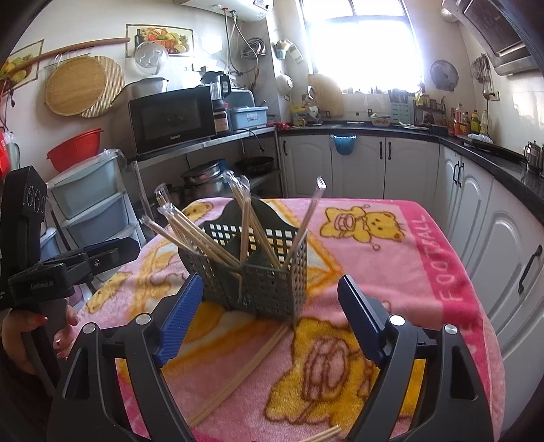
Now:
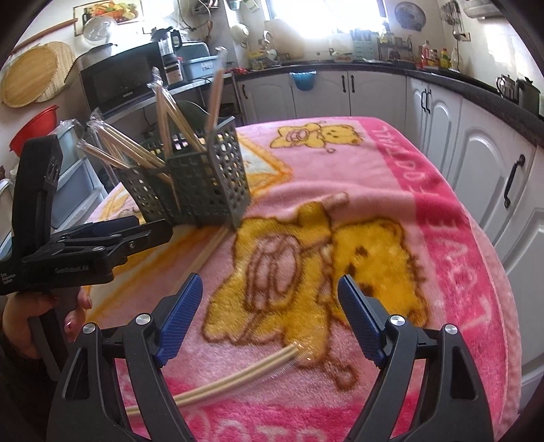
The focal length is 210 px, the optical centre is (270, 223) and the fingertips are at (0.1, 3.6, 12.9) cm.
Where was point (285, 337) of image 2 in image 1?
[332, 420]
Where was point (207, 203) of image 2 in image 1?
[272, 305]
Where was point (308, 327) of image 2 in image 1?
[349, 413]
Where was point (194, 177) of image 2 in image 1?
[266, 285]
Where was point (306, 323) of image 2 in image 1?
[348, 410]
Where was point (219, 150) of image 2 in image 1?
[295, 267]
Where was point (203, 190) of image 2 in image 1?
[272, 295]
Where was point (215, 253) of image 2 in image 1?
[275, 347]
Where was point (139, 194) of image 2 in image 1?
[200, 277]
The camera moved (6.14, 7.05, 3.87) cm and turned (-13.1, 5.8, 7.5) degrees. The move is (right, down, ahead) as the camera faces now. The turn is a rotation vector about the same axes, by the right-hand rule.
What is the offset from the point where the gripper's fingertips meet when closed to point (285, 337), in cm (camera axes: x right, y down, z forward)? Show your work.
Same point in image 1: (332, 420)
Lens distortion: too large to triangulate
Depth by eye ≈ 15.1 cm
Right of the camera ≈ 1.2 cm
Down from the camera ≈ 9.2 cm
Offset = (right, down, depth) - fingertips = (1.2, 9.2, 15.1) - (0.1, 3.6, 12.9) = (1.1, 5.6, 2.2) cm
Between the fingers? no
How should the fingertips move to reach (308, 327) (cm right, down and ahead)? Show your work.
Same point in image 1: (349, 413)
Lens distortion: too large to triangulate
Depth by eye ≈ 15.4 cm
Right of the camera ≈ 3.1 cm
Down from the camera ≈ 8.5 cm
Offset = (right, down, depth) - fingertips = (3.1, 8.5, 15.4) - (0.1, 3.6, 12.9) = (3.0, 4.9, 2.5) cm
Between the fingers? no
